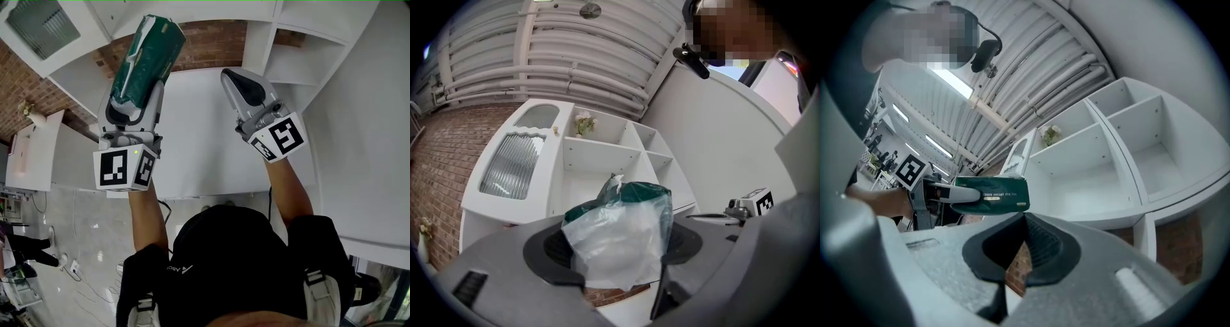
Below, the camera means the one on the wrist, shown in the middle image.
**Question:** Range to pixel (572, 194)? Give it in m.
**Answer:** Maybe 0.481 m.

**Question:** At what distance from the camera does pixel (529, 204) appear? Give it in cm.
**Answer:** Somewhere near 18.1 cm.

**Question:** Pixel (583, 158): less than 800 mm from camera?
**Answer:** Yes.

